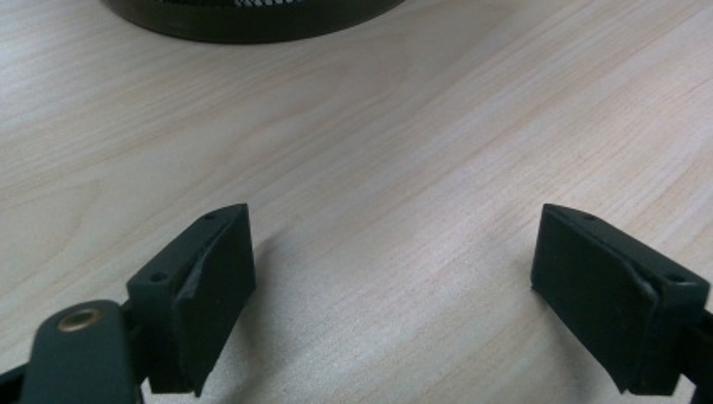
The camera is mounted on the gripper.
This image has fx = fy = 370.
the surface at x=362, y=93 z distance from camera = 5.7 in
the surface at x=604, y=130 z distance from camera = 5.4 in
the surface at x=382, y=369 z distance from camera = 3.9 in
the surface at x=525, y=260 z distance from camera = 4.4 in
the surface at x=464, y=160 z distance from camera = 5.1 in
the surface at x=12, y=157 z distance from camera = 5.1 in
